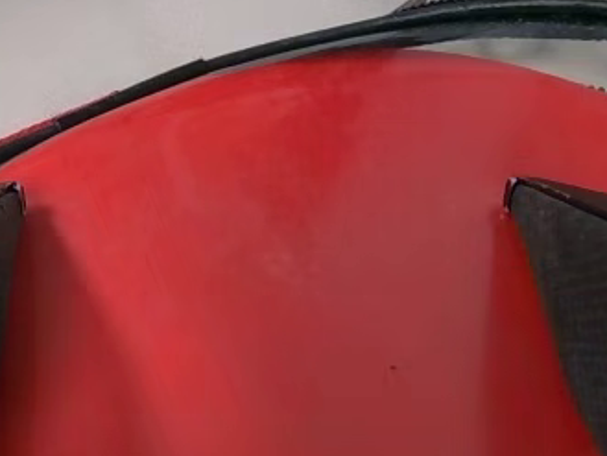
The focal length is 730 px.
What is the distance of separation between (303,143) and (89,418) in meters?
0.050

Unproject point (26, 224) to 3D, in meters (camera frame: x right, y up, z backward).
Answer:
(-0.040, 0.000, -0.102)

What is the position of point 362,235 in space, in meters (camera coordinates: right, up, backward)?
(0.008, -0.001, -0.105)

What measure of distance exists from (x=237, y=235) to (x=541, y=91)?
0.055 metres

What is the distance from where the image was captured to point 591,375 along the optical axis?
0.296 ft

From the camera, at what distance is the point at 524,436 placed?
3.67 inches

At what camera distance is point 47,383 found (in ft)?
0.294

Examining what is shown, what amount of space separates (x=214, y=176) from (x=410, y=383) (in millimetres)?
39

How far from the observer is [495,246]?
0.106m

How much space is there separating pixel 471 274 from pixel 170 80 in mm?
67

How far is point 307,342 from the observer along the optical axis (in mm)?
97

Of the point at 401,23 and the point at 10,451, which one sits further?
the point at 401,23

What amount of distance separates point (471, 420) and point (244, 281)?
32 millimetres

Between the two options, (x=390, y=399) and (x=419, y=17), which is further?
(x=419, y=17)

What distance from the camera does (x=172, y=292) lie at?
98mm

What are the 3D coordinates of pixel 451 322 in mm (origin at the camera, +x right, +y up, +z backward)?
(19, -12, -100)

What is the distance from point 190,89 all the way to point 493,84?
0.049m

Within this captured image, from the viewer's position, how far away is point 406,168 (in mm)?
112

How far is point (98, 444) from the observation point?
0.087 meters

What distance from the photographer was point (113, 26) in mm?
150

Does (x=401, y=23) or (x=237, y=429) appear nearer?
(x=237, y=429)
